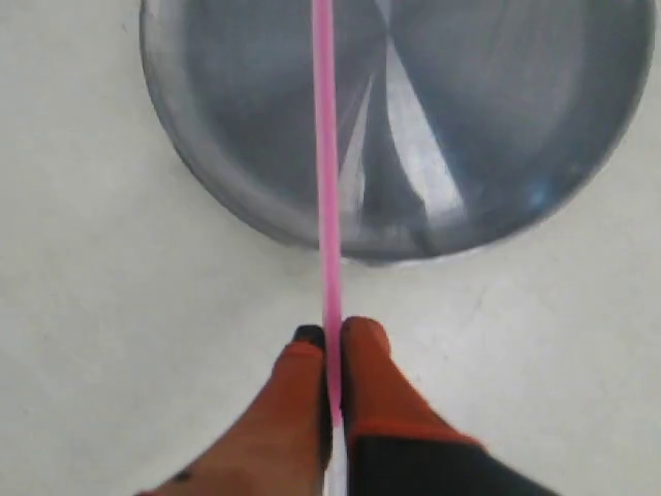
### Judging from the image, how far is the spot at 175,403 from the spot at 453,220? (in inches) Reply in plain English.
The distance separating the spot at 175,403 and the spot at 453,220 is roughly 7.1 in.

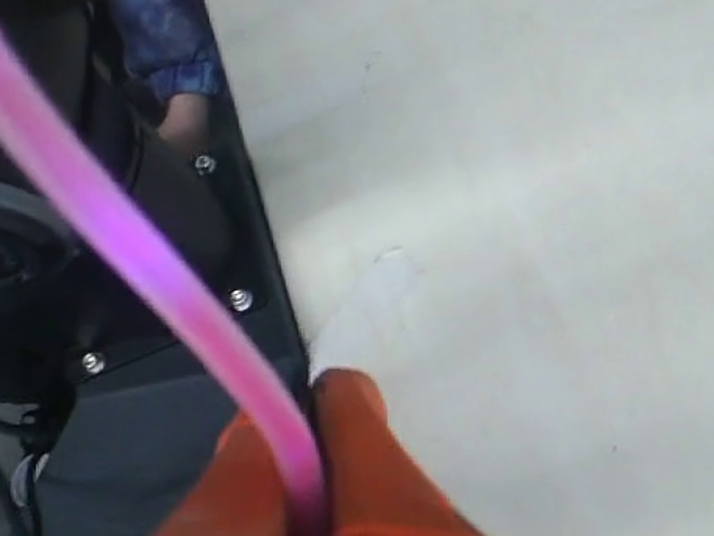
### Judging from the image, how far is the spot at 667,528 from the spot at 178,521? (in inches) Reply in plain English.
The distance separating the spot at 667,528 and the spot at 178,521 is roughly 9.1 in.

